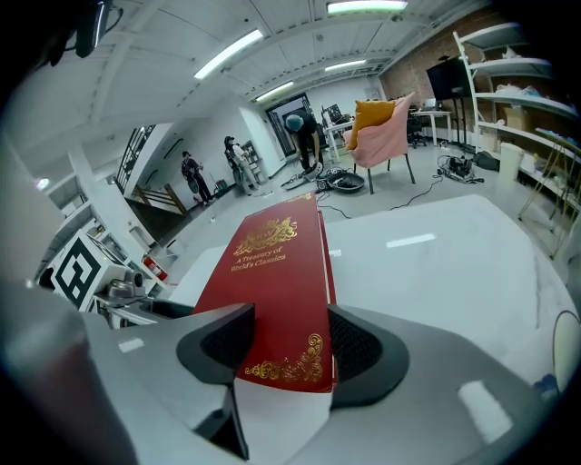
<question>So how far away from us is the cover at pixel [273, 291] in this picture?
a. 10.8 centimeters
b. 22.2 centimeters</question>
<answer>a</answer>
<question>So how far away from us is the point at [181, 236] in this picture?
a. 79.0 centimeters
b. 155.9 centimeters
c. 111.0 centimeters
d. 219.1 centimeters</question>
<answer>d</answer>
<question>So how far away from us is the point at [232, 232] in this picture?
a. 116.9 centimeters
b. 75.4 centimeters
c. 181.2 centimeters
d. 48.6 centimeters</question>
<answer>c</answer>
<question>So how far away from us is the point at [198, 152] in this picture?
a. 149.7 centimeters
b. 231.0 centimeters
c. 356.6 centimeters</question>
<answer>c</answer>
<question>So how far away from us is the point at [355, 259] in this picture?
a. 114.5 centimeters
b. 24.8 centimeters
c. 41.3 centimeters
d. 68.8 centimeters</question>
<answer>b</answer>
